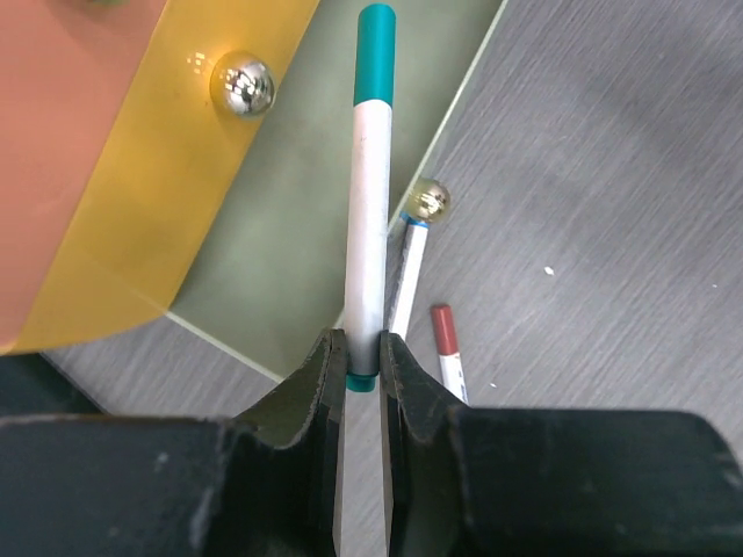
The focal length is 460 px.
Comparing closeness to the camera, which of these claims is a mistake: the teal-capped marker at <365, 254> is nearer or the red-capped marker at <442, 316> is nearer?
Answer: The red-capped marker is nearer.
If a grayscale depth render shows close things white and distant things black, which would be whiter, the teal-capped marker at <365, 254> or the red-capped marker at <442, 316>?
Answer: The teal-capped marker.
